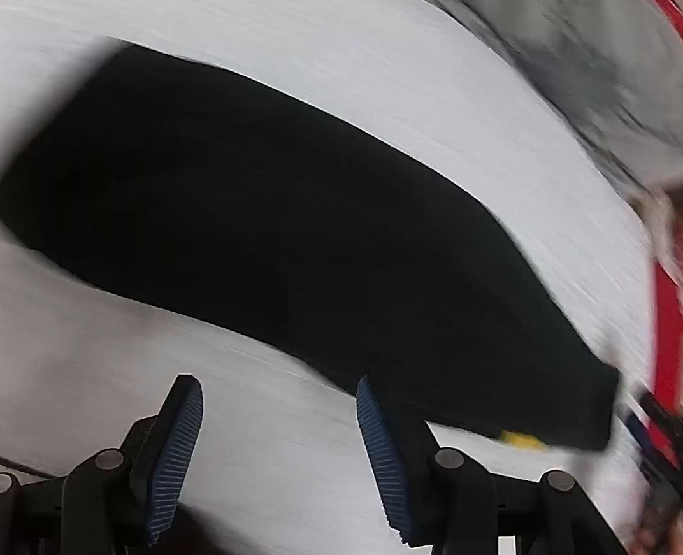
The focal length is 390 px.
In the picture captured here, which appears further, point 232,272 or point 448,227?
point 448,227

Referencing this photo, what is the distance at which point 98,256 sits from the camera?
0.143 metres

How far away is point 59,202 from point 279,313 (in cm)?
11.4

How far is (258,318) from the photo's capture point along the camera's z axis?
176 millimetres

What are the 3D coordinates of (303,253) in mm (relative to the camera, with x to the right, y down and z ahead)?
(-18, -11, 189)

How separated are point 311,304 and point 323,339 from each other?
0.018m

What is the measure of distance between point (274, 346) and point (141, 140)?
117mm

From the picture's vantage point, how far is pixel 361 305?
20.2 centimetres

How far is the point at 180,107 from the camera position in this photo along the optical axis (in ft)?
0.554

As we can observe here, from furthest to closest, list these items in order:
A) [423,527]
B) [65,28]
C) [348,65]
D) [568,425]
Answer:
[568,425], [348,65], [65,28], [423,527]

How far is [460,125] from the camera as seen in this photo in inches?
11.80

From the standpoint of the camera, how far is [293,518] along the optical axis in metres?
0.174

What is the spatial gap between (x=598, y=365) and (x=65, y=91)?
49.4 cm

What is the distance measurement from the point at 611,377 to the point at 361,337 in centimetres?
34.6

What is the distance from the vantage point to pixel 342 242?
20.0cm

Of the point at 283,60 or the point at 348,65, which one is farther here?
the point at 348,65

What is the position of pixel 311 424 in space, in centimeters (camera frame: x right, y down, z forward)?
(-1.3, 7.3, 18.6)

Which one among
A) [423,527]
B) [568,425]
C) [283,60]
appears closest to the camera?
[423,527]

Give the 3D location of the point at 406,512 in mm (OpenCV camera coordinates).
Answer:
(14, 45, 66)

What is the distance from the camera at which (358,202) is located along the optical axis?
8.19 inches

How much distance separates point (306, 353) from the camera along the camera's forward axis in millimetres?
187

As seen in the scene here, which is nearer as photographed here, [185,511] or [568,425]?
[185,511]

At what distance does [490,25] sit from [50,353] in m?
0.533
